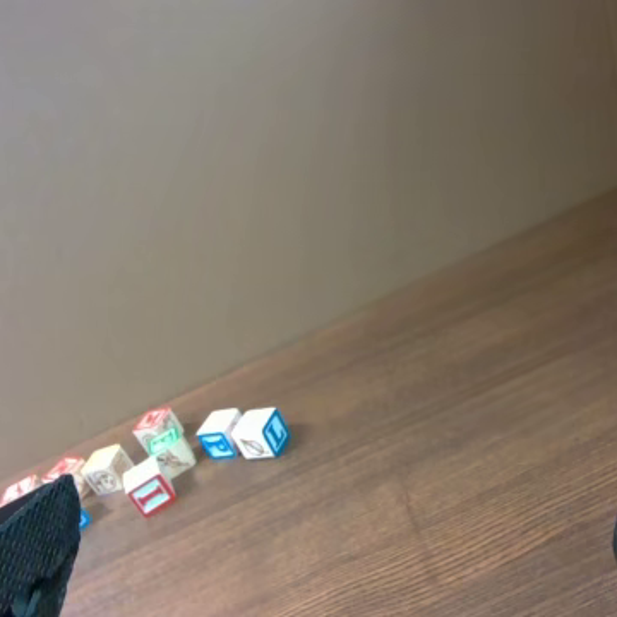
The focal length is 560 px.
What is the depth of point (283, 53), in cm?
55.1
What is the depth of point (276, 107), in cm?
56.5
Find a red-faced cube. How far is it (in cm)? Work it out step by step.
Pixel: (149, 487)
Endpoints: (137, 464), (162, 507)
Apparent span = √((162 - 137)² + (507 - 464)²) = 50 px
True span ≈ 4.1 cm
Depth = focal length · true span / apparent span = 560 · 4.1 / 50 = 45.9 cm
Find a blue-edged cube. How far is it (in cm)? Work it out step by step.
Pixel: (213, 434)
Endpoints: (214, 458), (221, 411)
Apparent span = √((221 - 214)² + (458 - 411)²) = 48 px
True span ≈ 4.1 cm
Depth = focal length · true span / apparent span = 560 · 4.1 / 48 = 47.8 cm
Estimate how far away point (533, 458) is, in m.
0.347
